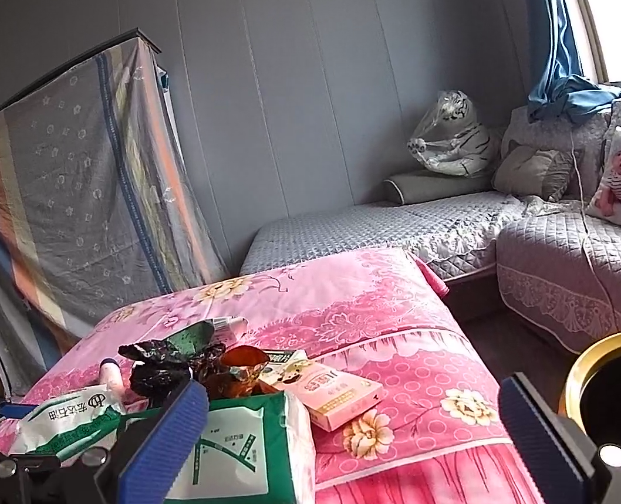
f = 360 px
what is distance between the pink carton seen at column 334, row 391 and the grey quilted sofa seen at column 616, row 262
80 centimetres
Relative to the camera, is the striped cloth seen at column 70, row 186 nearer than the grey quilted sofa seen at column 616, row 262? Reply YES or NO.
NO
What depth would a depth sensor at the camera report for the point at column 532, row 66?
147 centimetres
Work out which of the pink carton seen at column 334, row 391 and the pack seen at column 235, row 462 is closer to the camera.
The pack
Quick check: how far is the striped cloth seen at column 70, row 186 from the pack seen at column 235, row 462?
177 centimetres
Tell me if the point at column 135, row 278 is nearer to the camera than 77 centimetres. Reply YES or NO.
NO
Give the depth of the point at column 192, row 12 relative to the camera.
177 centimetres
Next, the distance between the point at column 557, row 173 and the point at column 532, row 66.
67 centimetres
